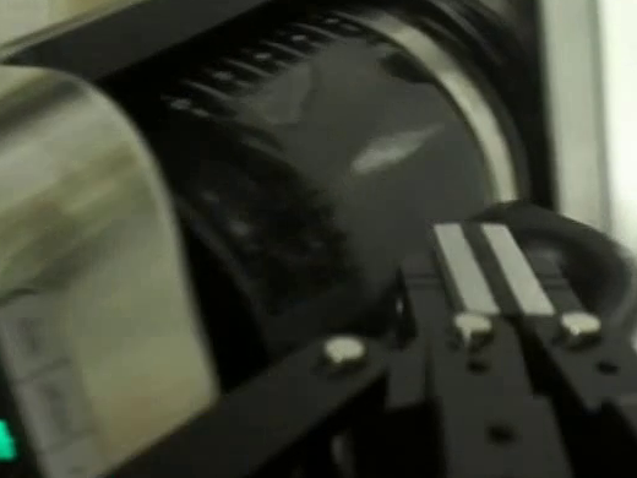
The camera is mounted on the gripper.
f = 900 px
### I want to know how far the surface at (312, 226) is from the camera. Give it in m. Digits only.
0.272

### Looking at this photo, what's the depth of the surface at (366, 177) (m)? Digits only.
0.287

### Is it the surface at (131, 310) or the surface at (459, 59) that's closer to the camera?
surface at (131, 310)

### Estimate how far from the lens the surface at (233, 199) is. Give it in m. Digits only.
0.258

